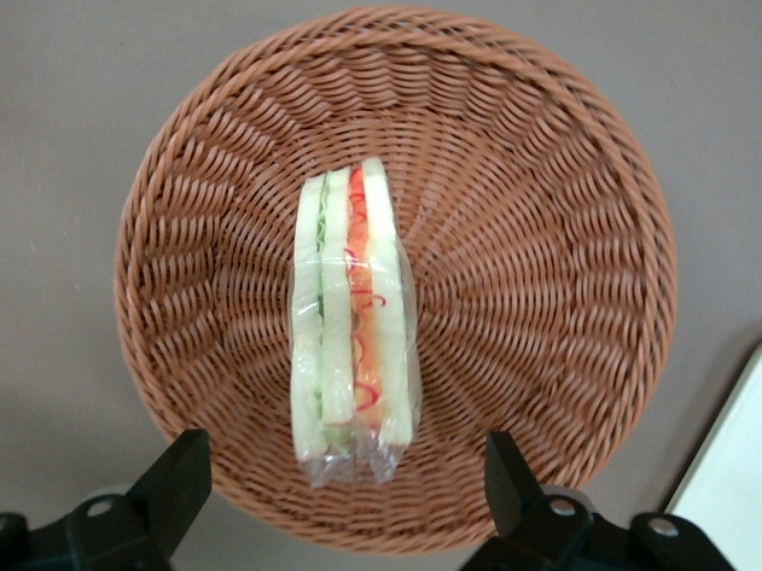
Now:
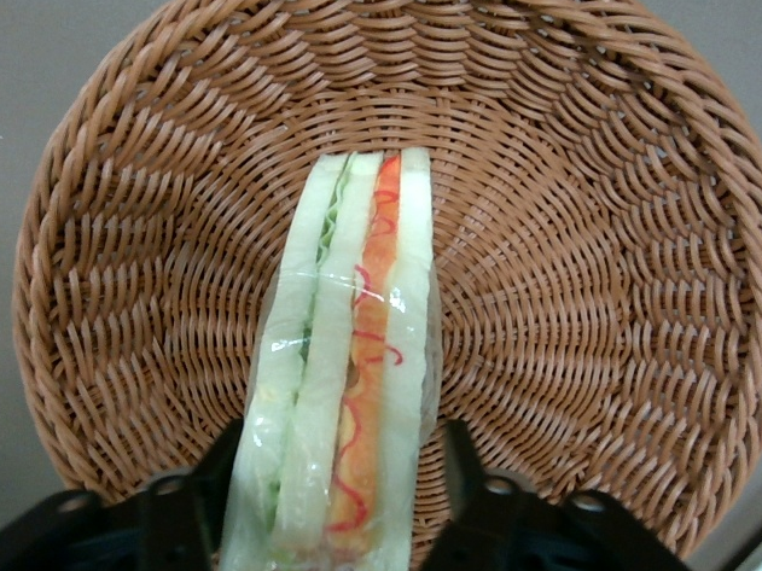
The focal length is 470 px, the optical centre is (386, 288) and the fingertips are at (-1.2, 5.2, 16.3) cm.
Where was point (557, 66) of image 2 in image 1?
[455, 77]
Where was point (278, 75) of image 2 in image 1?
[263, 130]
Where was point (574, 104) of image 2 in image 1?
[478, 99]
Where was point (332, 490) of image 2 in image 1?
[354, 388]
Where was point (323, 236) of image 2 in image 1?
[318, 234]
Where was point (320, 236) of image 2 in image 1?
[316, 234]
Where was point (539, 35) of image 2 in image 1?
[436, 60]
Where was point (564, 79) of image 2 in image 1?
[464, 84]
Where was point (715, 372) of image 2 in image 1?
[630, 269]
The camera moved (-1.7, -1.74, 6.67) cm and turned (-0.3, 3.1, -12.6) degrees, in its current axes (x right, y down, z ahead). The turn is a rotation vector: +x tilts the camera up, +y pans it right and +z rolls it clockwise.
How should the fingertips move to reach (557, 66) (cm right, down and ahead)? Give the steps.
In image 1: (455, 77)
Lens distortion: small
Without the rotation = (455, 77) rotated by (0.3, -3.1, 12.6) degrees = (474, 93)
Disparity in x = 474 - 557 = -83 px
Pixels from centre = 474 - 386 = 88 px
Depth = (focal length * move right - pixels from centre * move ahead) / disparity = (470 * (-1.7) - 88 * 6.67) / (-83) = (-799 - 586.96) / (-83) = -1385.96 / (-83) = 16.7 cm
Right of the camera = (x - centre x) * depth / focal length = (557 - 386) * 16.7 / 470 = 6.1 cm
Down from the camera = (y - centre y) * depth / focal length = (66 - 288) * 16.7 / 470 = -7.9 cm
From the fingertips = (right, down, depth) - fingertips = (6.1, -7.9, 16.7) - (-1.2, 5.2, 16.3) = (7.3, -13.1, 0.4) cm
Between the fingers? no
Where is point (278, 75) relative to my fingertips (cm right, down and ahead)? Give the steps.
In image 1: (263, 130)
Lens distortion: small
Without the rotation = (263, 130) rotated by (0.3, -3.1, 12.6) degrees = (274, 99)
Disparity in y = 99 - 75 = 24 px
Pixels from centre = 99 - 288 = -189 px
Depth = (focal length * move down - pixels from centre * move ahead) / disparity = (470 * (-1.74) - (-189) * 6.67) / 24 = (-817.8 - (-1260.63)) / 24 = 442.83 / 24 = 18.5 cm
Right of the camera = (x - centre x) * depth / focal length = (278 - 386) * 18.5 / 470 = -4.3 cm
Down from the camera = (y - centre y) * depth / focal length = (75 - 288) * 18.5 / 470 = -8.4 cm
From the fingertips = (right, down, depth) - fingertips = (-4.3, -8.4, 18.5) - (-1.2, 5.2, 16.3) = (-3.1, -13.6, 2.2) cm
Between the fingers? no
